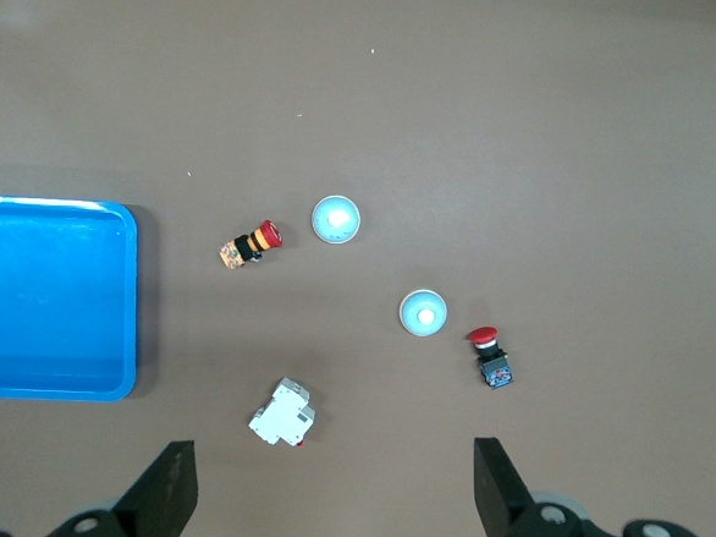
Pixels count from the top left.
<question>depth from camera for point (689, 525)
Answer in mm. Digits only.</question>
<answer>676</answer>
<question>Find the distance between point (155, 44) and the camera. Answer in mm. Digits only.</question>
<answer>624</answer>
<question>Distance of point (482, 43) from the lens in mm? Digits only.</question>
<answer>626</answer>
